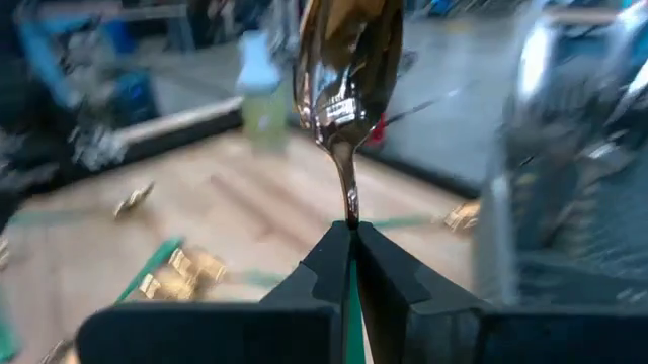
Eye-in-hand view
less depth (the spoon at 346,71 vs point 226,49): The spoon at 346,71
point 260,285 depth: 325 millimetres
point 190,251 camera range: 374 millimetres
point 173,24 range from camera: 4618 millimetres
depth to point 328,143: 103 millimetres
